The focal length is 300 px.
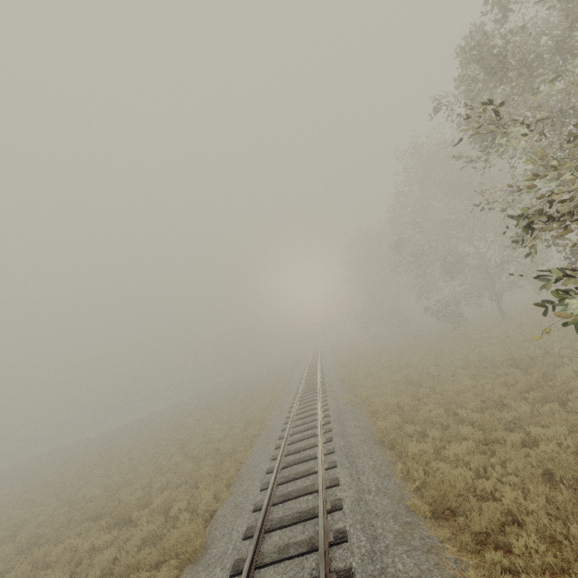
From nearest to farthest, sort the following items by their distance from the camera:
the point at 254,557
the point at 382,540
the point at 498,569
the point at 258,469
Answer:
the point at 498,569
the point at 382,540
the point at 254,557
the point at 258,469

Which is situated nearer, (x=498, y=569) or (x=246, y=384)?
(x=498, y=569)

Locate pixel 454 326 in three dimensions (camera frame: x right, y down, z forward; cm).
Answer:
(1601, 371, 2851)

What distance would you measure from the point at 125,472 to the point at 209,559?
1557 cm

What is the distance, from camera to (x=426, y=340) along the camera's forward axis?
29362 mm

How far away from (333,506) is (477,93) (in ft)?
40.1

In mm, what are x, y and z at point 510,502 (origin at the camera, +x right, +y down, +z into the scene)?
(4312, 4177, 5753)

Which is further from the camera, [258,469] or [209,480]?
[209,480]

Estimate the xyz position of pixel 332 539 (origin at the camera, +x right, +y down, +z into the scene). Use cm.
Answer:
(88, 507, 598)

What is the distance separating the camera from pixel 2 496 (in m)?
22.7

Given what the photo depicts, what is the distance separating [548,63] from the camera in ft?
23.9

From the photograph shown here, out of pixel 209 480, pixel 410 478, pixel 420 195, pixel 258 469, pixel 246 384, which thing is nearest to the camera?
pixel 410 478

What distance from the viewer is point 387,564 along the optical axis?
206 inches

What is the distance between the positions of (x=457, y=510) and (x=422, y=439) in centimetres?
384

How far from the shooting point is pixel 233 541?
7205 millimetres

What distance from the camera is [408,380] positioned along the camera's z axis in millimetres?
16199

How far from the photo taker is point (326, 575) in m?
5.14

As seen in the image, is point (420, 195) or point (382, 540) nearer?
point (382, 540)

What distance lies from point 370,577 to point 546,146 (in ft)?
35.7

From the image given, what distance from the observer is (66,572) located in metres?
9.00
